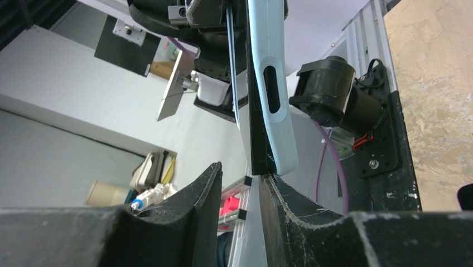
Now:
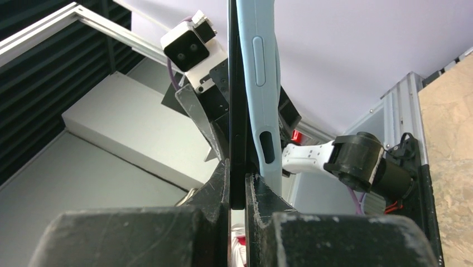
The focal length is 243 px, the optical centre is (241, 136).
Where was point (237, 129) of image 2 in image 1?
moved
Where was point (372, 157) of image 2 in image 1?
[346, 83]
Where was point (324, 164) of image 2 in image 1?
[290, 99]
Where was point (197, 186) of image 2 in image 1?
[155, 150]
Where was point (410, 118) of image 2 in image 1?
[376, 45]
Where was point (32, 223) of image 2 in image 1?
out of view
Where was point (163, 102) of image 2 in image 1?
[96, 55]
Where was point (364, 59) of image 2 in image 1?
out of view
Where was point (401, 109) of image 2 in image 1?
[366, 38]
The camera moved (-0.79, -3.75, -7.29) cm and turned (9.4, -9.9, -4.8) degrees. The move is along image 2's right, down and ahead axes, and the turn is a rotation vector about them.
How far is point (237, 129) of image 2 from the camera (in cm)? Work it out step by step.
Same point in image 1: it moved, so can't triangulate
Depth ≈ 10.7 cm
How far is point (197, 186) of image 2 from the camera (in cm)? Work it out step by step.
Same point in image 1: (155, 150)
Lens distortion: small
With the camera's turn undone = (155, 150) rotated by (-9.4, 9.9, 4.8) degrees = (196, 184)
Parallax in y = 184 - 186 = -2 px, too small to triangulate
Depth ≈ 275.3 cm
